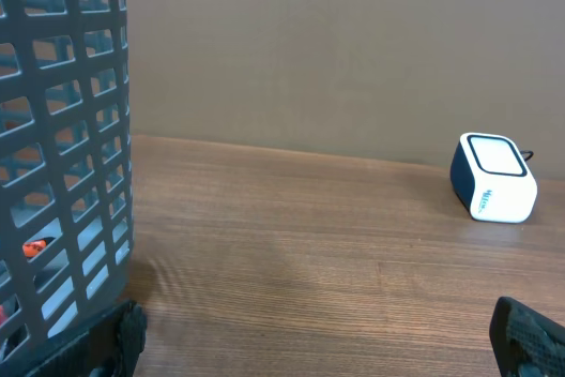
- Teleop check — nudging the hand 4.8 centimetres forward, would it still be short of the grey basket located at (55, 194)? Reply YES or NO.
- YES.
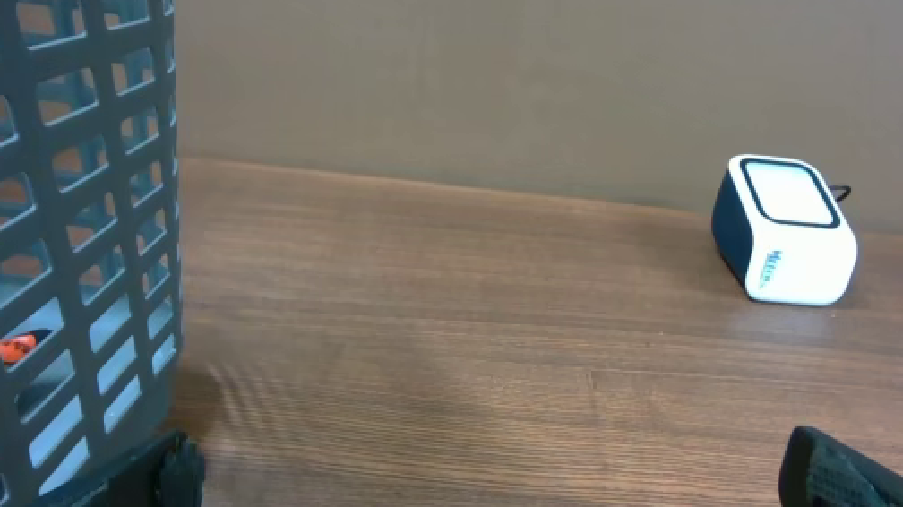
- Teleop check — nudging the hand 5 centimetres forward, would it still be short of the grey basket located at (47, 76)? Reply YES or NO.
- YES.
